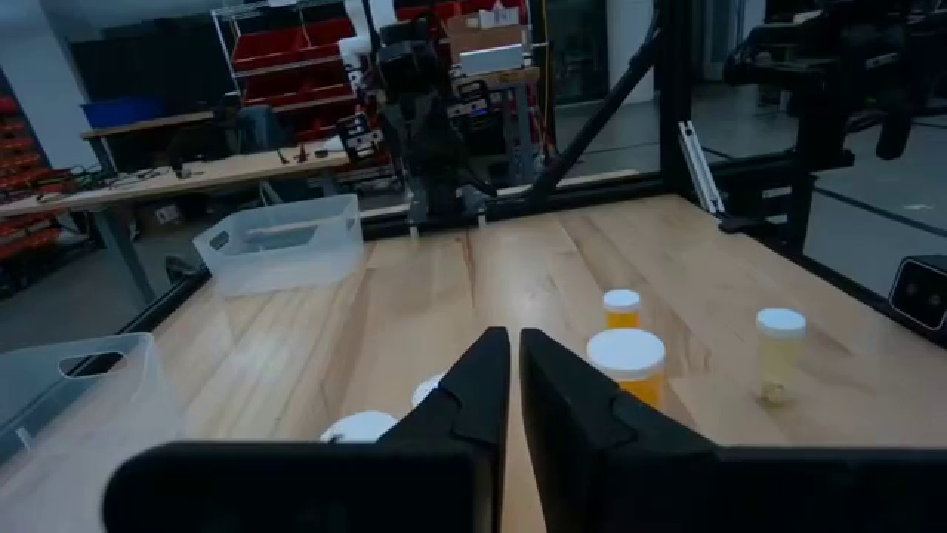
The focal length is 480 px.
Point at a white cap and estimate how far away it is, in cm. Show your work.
Position in the image: (626, 350)
Endpoints: (588, 354), (665, 354)
Span in the image = 665 - 588 = 77 px
Physical span ≈ 4.5 cm
Distance = focal length · physical span / span in the image = 480 · 4.5 / 77 = 28.1 cm
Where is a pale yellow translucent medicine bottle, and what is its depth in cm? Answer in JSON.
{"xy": [780, 323], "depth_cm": 30.0}
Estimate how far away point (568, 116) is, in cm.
451.0
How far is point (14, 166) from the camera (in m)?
3.499
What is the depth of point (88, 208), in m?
2.052
